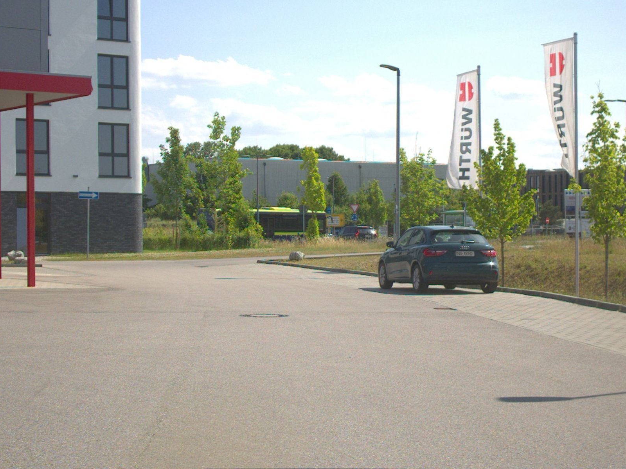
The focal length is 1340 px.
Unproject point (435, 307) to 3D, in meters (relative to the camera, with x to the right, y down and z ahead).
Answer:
(2.06, 1.22, 22.56)

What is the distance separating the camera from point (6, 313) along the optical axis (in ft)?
67.8

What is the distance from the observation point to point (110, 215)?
2447 inches

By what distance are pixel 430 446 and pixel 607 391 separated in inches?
134

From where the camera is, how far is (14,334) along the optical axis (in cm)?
1711

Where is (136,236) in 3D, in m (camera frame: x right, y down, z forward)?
(-8.30, 0.09, 62.92)

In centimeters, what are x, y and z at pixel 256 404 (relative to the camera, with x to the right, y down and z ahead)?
(-46, 137, 1090)

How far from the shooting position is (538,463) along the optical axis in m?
8.37

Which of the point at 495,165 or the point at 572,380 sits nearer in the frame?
the point at 572,380

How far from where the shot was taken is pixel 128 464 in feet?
27.0

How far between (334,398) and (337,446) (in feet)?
7.74

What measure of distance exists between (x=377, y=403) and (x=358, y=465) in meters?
2.71

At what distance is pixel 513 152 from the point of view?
133ft

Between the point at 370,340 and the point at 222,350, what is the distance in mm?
2157

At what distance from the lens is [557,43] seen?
38721mm

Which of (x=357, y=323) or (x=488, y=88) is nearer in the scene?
(x=357, y=323)

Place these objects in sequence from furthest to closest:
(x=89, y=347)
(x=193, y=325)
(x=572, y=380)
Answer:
(x=193, y=325) > (x=89, y=347) > (x=572, y=380)

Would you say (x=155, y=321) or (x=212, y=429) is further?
(x=155, y=321)

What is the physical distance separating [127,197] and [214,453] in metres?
54.6

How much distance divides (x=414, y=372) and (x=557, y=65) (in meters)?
27.0

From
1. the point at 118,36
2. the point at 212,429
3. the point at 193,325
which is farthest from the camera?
the point at 118,36

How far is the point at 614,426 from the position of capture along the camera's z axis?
9773 mm

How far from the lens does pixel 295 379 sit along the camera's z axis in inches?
497
